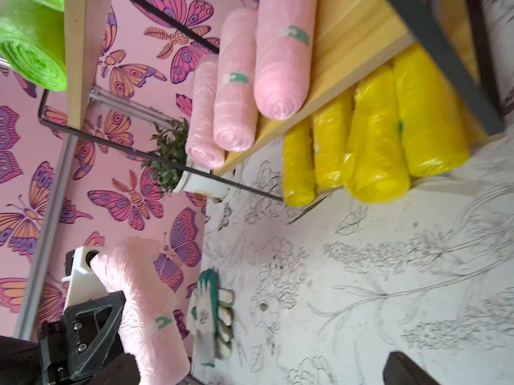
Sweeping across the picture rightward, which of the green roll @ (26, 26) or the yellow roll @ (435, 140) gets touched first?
the green roll
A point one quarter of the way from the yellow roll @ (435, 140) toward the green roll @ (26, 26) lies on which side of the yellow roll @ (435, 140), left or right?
left
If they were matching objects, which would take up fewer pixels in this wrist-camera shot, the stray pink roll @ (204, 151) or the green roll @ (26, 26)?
the stray pink roll
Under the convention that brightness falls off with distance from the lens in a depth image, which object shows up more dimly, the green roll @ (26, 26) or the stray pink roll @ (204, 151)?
the stray pink roll
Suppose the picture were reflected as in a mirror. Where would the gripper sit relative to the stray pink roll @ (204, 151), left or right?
left
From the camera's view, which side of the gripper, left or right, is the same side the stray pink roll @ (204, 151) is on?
left
